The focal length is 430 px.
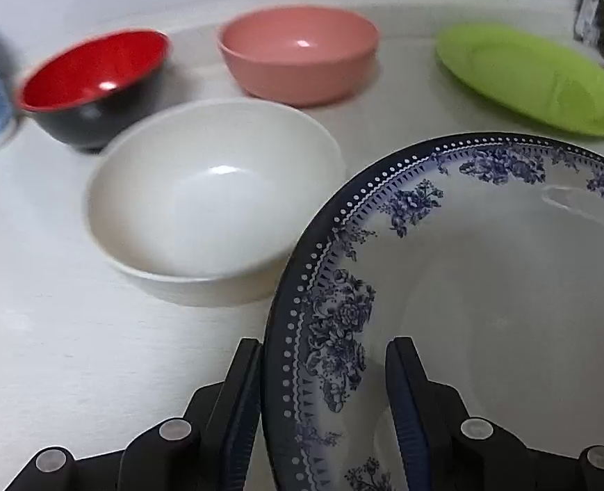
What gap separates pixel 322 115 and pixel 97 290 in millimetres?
208

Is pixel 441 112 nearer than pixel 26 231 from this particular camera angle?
No

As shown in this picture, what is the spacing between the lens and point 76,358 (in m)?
0.191

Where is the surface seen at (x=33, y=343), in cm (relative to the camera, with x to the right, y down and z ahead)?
(-14.6, 5.3, 19.5)

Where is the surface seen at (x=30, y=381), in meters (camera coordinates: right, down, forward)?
(-0.141, 0.070, 0.181)

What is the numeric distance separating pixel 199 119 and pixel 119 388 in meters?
0.154

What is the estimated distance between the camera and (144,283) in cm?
16.8

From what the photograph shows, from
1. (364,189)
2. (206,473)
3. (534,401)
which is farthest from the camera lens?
(364,189)

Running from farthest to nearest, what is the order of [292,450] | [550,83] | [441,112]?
[550,83] > [441,112] > [292,450]

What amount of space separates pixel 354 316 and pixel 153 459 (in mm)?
75

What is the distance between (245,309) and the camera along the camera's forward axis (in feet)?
0.689

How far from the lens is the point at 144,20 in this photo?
0.344m

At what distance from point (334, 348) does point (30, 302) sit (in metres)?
0.193

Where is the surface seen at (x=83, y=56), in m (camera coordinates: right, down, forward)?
(-0.185, -0.156, 0.299)

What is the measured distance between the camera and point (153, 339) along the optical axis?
0.653 ft

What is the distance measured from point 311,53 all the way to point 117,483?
1.195 feet

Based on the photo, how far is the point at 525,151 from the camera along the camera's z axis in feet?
0.561

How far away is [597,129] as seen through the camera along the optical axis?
0.301 metres

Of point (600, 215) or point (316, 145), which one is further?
point (316, 145)

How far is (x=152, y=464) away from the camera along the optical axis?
6.8 cm

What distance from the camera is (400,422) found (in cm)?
9.5

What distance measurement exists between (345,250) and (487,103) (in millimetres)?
278

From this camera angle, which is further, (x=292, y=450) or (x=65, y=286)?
(x=65, y=286)
